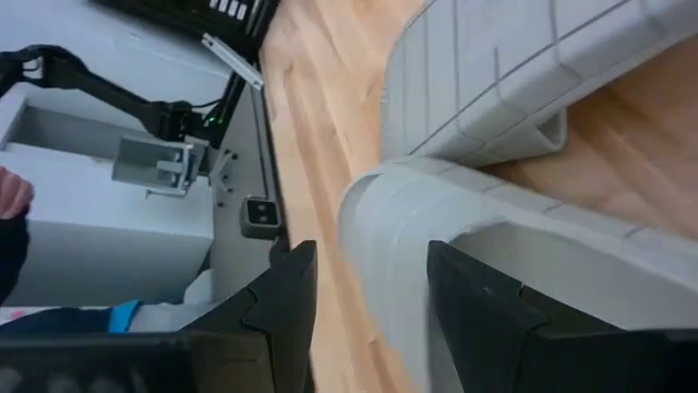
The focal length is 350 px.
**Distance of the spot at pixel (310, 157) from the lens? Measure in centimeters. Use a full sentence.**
From the viewpoint of this photo, the spot at pixel (310, 157) is 44.0 centimeters away.

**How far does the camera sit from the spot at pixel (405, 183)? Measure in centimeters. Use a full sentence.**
From where the picture was taken, the spot at pixel (405, 183) is about 17.5 centimeters away.

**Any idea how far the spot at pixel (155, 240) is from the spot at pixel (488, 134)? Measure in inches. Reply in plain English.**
Straight-line distance, the spot at pixel (155, 240) to the spot at pixel (488, 134): 166.4 inches.

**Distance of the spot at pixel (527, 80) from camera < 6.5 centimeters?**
No

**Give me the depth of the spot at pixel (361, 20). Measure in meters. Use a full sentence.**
The distance between the lens and the spot at pixel (361, 20) is 0.393 meters.

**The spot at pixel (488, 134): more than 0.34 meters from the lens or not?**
No

